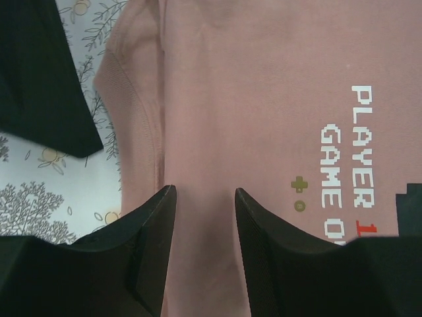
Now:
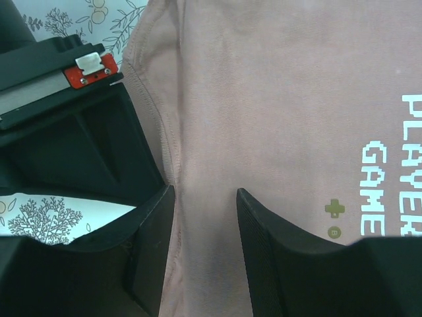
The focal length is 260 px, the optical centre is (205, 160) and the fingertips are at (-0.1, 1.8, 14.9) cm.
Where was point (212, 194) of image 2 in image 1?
[193, 177]
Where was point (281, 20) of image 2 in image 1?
[252, 17]
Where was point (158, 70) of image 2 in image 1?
[139, 61]
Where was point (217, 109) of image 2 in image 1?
[196, 96]
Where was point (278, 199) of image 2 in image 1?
[251, 177]
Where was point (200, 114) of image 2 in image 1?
[180, 100]
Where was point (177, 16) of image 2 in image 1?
[158, 10]
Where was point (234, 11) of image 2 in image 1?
[211, 7]
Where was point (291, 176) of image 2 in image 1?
[262, 156]
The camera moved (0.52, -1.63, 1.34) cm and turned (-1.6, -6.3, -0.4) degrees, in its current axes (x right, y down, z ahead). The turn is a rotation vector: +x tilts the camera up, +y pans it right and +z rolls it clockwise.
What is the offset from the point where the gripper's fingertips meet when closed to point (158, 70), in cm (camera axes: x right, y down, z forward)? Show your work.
Match in image 1: (139, 61)
Lens distortion: small
Without the rotation = (139, 61) rotated by (1.6, 6.3, 0.4) degrees = (169, 54)
Shift in y = 54 − 70 = -16 px
Pixels from centre = 54 − 160 = -106 px
Depth = (focal length × move down − pixels from centre × move ahead) / shift = (260 × (-1.63) − (-106) × 1.34) / (-16) = (-423.8 − (-142.04)) / (-16) = -281.76 / (-16) = 17.6 cm
Right of the camera = (x − centre x) × depth / focal length = (158 − 205) × 17.6 / 260 = -3.2 cm
Down from the camera = (y − centre y) × depth / focal length = (70 − 160) × 17.6 / 260 = -6.1 cm
Offset = (right, down, depth) − fingertips = (-3.2, -6.1, 17.6) − (-0.1, 1.8, 14.9) = (-3.1, -7.9, 2.7) cm
Is that point where the fingertips would close? no
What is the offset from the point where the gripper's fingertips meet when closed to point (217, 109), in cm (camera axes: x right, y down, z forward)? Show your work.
Match in image 1: (196, 96)
Lens distortion: small
Without the rotation = (196, 96) rotated by (1.6, 6.3, 0.4) degrees = (225, 88)
Shift in y = 88 − 109 = -21 px
Pixels from centre = 88 − 160 = -72 px
Depth = (focal length × move down − pixels from centre × move ahead) / shift = (260 × (-1.63) − (-72) × 1.34) / (-21) = (-423.8 − (-96.48)) / (-21) = -327.32 / (-21) = 15.6 cm
Right of the camera = (x − centre x) × depth / focal length = (217 − 205) × 15.6 / 260 = 0.7 cm
Down from the camera = (y − centre y) × depth / focal length = (109 − 160) × 15.6 / 260 = -3.1 cm
Offset = (right, down, depth) − fingertips = (0.7, -3.1, 15.6) − (-0.1, 1.8, 14.9) = (0.8, -4.9, 0.7) cm
Is that point where the fingertips would close? no
